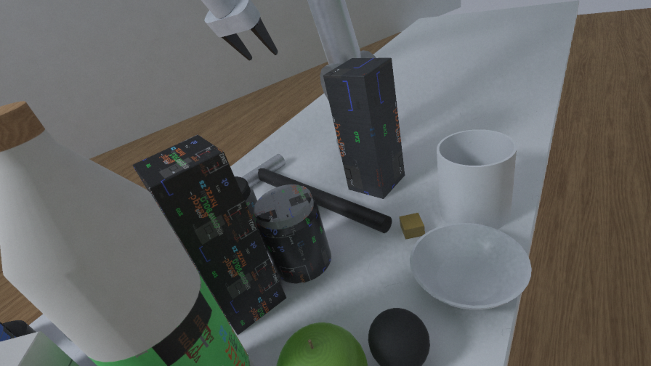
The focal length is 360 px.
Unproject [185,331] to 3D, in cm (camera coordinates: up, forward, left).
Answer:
(-10.4, 24.8, 9.8)

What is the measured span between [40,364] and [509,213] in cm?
49.3

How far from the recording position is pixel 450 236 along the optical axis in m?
0.437

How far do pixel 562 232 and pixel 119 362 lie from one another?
5.117ft

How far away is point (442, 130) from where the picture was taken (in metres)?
0.700

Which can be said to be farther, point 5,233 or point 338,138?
point 338,138

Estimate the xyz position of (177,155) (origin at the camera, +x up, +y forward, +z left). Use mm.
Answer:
(26, 339, 141)

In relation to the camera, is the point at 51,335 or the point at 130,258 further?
the point at 51,335

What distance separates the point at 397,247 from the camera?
0.470m

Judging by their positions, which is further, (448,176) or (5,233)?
(448,176)

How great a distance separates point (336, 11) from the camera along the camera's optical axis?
564 millimetres

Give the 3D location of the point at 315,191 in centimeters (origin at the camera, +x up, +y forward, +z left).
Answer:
(-1.3, 57.5, 1.6)

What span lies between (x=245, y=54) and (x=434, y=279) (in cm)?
74.2

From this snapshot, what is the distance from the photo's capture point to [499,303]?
33.8 cm

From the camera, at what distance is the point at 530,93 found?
74.7 cm

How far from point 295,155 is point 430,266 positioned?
1.336ft

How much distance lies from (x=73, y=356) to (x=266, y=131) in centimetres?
247.7

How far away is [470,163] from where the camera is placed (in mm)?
502

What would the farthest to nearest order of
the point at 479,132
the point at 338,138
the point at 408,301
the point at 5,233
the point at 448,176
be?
1. the point at 338,138
2. the point at 479,132
3. the point at 448,176
4. the point at 408,301
5. the point at 5,233

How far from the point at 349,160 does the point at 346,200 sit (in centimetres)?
6.7

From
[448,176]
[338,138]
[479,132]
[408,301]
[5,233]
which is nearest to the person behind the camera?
[5,233]

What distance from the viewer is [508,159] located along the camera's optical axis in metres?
0.405

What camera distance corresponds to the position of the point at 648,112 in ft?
6.268
